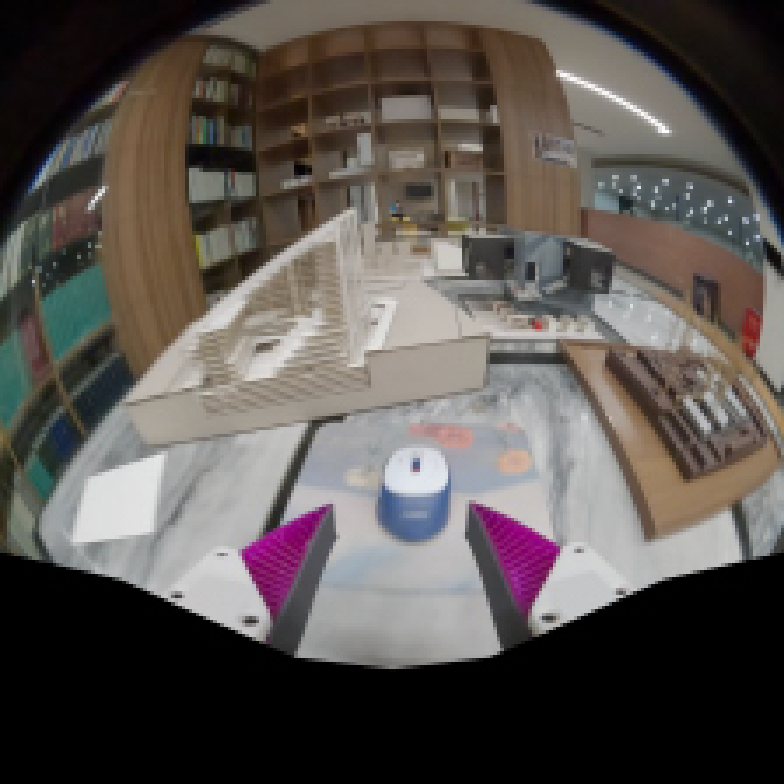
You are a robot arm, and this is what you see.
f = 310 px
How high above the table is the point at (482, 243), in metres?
About 0.176 m.
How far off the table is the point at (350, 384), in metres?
About 0.046 m.
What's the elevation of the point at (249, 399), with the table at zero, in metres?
About 0.050 m.
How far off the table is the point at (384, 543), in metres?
About 0.000 m.
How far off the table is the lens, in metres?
About 0.251 m.
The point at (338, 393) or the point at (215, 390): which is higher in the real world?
The point at (215, 390).
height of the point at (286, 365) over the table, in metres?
About 0.084 m.
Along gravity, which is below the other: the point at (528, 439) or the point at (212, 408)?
The point at (528, 439).
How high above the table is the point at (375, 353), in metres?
About 0.082 m.
